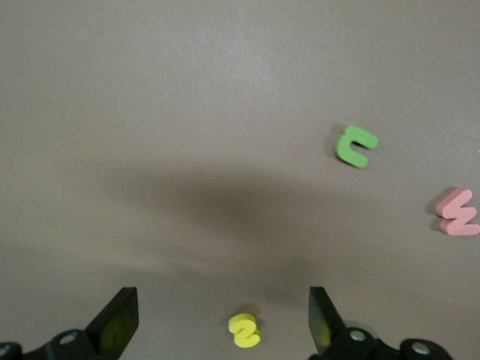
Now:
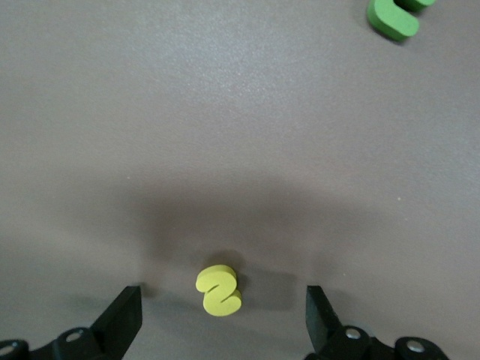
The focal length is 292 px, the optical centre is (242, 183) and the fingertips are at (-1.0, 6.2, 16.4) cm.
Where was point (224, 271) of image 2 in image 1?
[247, 318]
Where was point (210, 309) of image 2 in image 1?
[240, 343]
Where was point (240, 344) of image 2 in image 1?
out of view
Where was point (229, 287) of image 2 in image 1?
[251, 329]
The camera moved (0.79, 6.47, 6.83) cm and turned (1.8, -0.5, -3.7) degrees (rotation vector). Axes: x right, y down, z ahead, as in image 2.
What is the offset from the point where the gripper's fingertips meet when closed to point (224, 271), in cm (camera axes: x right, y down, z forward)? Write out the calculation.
Match in image 1: (247, 318)
Lens distortion: small
With the camera's turn undone = (247, 318) rotated by (-1.8, 0.5, 3.7) degrees = (240, 329)
Shift in y = 329 - 271 = 58 px
Pixels from centre = 329 - 183 = 146 px
Depth = (focal length * move down - pixels from centre * move ahead) / shift = (292 * 6.47 - 146 * 6.83) / 58 = (1889.24 - 997.18) / 58 = 892.06 / 58 = 15.4 cm
Right of the camera = (x - centre x) * depth / focal length = (224 - 242) * 15.4 / 292 = -0.9 cm
Down from the camera = (y - centre y) * depth / focal length = (271 - 183) * 15.4 / 292 = 4.6 cm
Offset = (right, down, depth) - fingertips = (-0.9, 4.6, 15.4) - (-1.0, 6.2, 16.4) = (0.1, -1.6, -1.0) cm
Between the fingers? maybe
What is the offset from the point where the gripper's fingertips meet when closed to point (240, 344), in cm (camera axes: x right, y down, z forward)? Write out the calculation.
Match in image 1: out of view, so can't triangulate
Depth ~ 15.7 cm
Right of the camera = (x - centre x) * depth / focal length = (240 - 242) * 15.7 / 292 = -0.1 cm
Down from the camera = (y - centre y) * depth / focal length = (344 - 183) * 15.7 / 292 = 8.7 cm
Offset = (right, down, depth) - fingertips = (-0.1, 8.7, 15.7) - (-1.0, 6.2, 16.4) = (0.9, 2.5, -0.7) cm
Between the fingers? no
